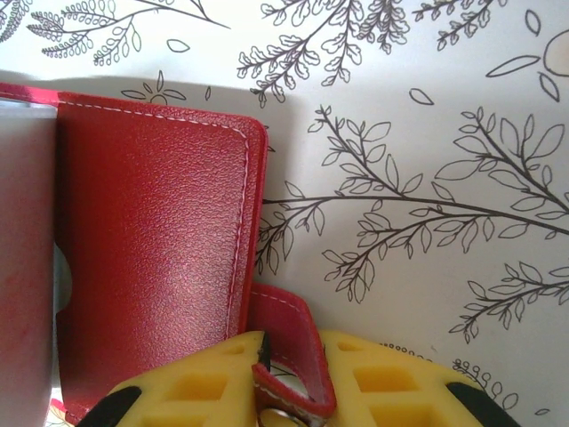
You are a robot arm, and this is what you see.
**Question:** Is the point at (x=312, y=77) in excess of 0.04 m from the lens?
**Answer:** Yes.

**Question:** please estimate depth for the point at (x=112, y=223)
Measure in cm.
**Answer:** 9.3 cm.

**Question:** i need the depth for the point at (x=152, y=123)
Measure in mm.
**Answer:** 84 mm.

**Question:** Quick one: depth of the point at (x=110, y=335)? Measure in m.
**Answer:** 0.101 m.

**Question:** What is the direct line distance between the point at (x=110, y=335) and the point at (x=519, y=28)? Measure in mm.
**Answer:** 127 mm.

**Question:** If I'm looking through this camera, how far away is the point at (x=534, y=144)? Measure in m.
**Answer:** 0.071 m.

